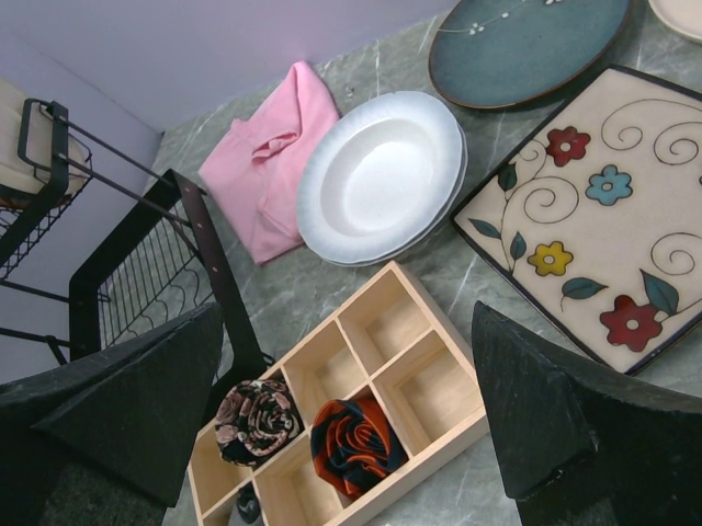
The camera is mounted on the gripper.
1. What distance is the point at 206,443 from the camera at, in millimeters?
Roughly 456 mm.
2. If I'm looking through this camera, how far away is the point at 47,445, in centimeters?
Roughly 6.8 cm.
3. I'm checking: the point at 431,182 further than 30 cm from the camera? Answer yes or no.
Yes.
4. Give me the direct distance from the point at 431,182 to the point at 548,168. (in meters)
Roughly 0.110 m.
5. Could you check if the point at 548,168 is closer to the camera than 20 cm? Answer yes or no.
No.
